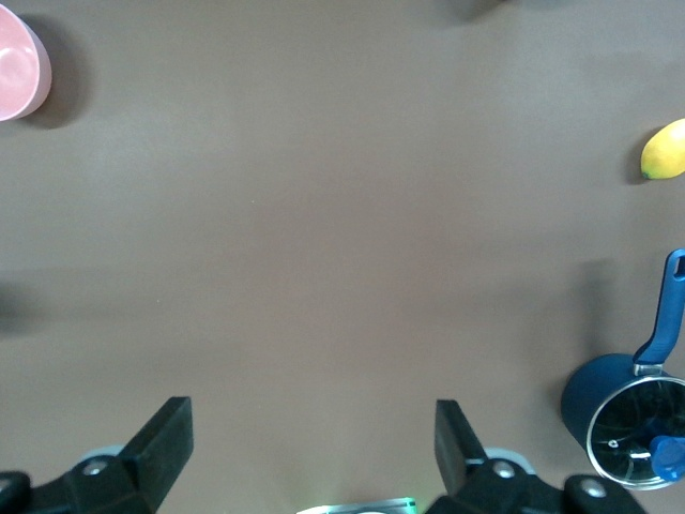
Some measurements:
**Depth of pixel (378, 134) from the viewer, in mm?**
545 millimetres.

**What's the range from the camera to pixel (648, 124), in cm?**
54.1 centimetres.

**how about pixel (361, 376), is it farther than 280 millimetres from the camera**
Yep.

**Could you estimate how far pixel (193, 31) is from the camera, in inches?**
20.5 inches.

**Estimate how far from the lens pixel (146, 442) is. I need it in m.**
0.117 metres.

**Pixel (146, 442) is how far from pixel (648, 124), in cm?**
66.3 centimetres.

